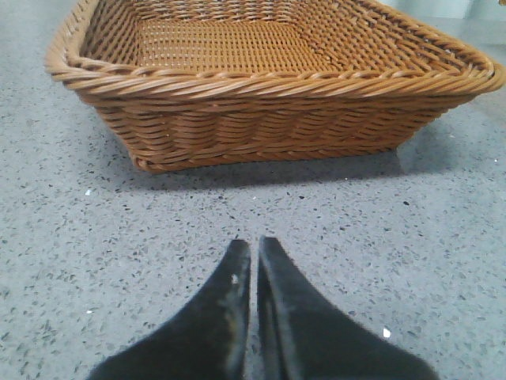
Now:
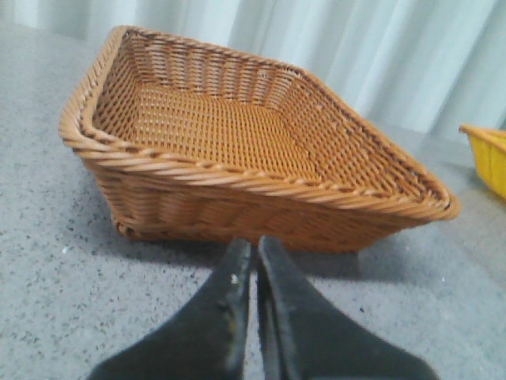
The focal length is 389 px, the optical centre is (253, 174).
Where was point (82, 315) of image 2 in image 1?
[114, 248]
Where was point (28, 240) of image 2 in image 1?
[50, 188]
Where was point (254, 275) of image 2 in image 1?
[283, 187]
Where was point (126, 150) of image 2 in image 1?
[117, 72]
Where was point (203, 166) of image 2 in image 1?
[204, 77]
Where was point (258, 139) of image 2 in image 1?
[272, 55]
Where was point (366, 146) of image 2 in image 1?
[392, 35]
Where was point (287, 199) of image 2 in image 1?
[304, 98]
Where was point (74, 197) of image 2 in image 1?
[90, 142]
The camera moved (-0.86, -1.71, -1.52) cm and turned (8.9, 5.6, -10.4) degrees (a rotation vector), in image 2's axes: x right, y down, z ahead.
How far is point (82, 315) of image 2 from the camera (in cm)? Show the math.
Same point in image 1: (114, 248)
Lens distortion: small
With the camera's turn undone = (114, 248) rotated by (-8.9, -5.6, 10.4) degrees = (45, 285)
Parallax in x = 45 - 82 = -37 px
Pixels from centre = 45 - 253 = -208 px
Depth = (focal length · move right - pixels from centre · move ahead) / parallax = (389 · (-0.86) - (-208) · (-1.52)) / (-37) = (-334.54 - 316.16) / (-37) = -650.7 / (-37) = 17.6 cm
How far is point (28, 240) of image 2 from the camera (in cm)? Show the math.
Same point in image 1: (50, 188)
Lens distortion: small
With the camera's turn undone = (50, 188) rotated by (-8.9, -5.6, 10.4) degrees = (-8, 208)
Parallax in x = -8 - 28 = -36 px
Pixels from centre = -8 - 253 = -261 px
Depth = (focal length · move right - pixels from centre · move ahead) / parallax = (389 · (-0.86) - (-261) · (-1.52)) / (-36) = (-334.54 - 396.72) / (-36) = -731.26 / (-36) = 20.3 cm
